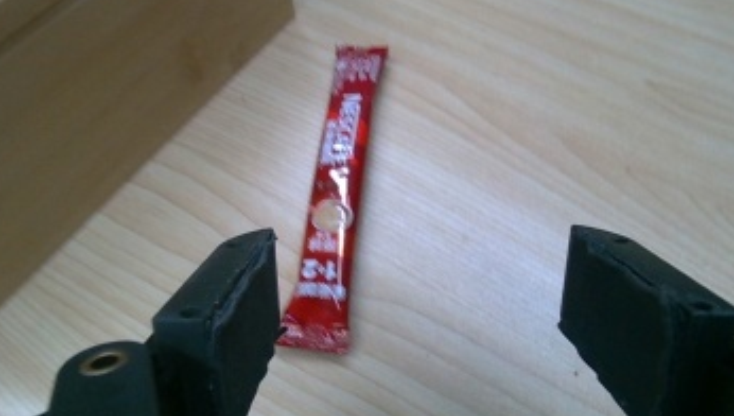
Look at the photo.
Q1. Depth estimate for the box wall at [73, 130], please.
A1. Approx. 17.8 cm

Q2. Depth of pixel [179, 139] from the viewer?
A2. Approx. 22.2 cm

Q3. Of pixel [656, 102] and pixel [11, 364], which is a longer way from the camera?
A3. Pixel [656, 102]

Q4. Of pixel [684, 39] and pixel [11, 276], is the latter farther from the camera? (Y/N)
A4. N

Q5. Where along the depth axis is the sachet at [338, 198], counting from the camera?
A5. Approx. 18.9 cm

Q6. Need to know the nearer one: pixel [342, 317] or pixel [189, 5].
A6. Pixel [342, 317]

